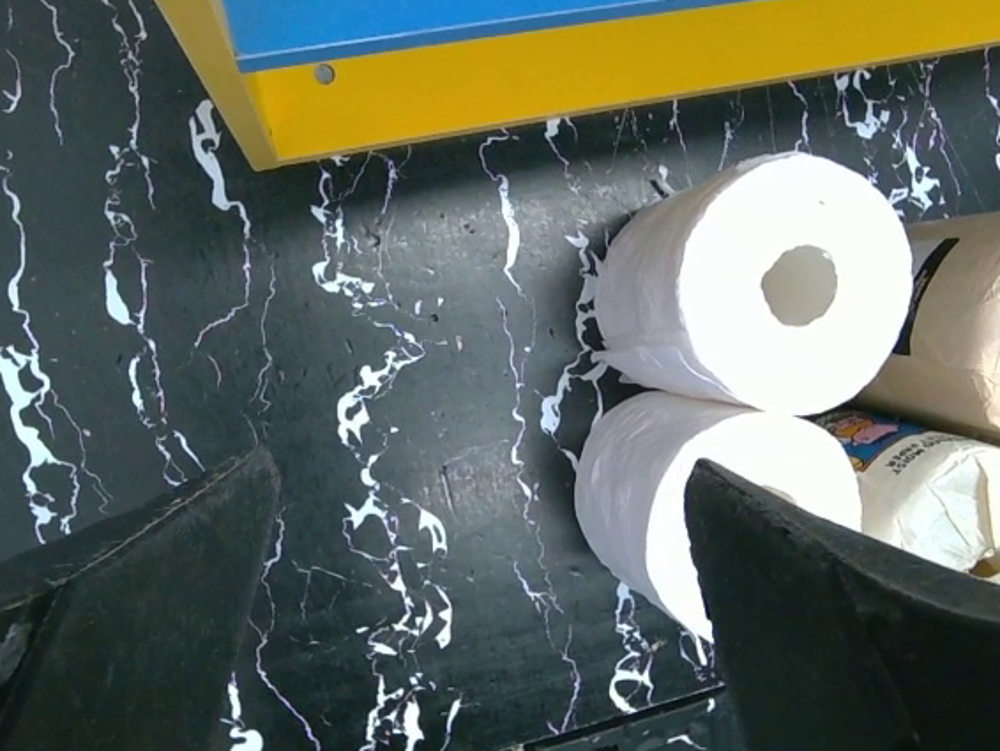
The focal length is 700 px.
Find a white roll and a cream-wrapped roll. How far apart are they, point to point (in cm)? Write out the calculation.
White roll: at (757, 288), depth ≈ 28.6 cm
Cream-wrapped roll: at (974, 363), depth ≈ 30.0 cm
Gap in the image plane ≈ 10.6 cm
Depth gap = 30.0 - 28.6 = 1.4 cm
Distance = √(gap in the image plane² + depth gap²) = √(10.6² + 1.4²) = 10.7 cm
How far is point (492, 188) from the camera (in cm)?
36.1
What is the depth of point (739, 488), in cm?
11.9
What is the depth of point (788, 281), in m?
0.30
